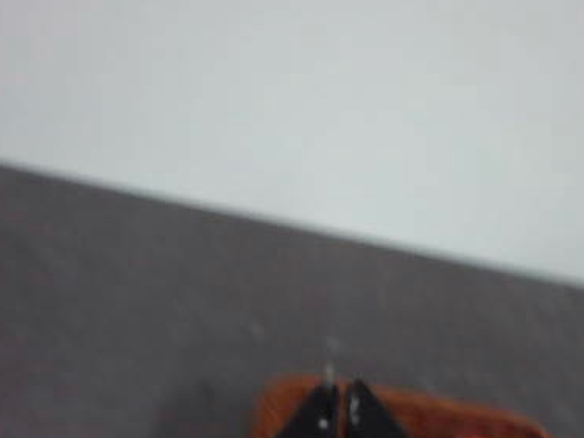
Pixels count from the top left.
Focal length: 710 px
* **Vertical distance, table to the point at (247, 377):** 0 inches
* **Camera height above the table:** 14 inches
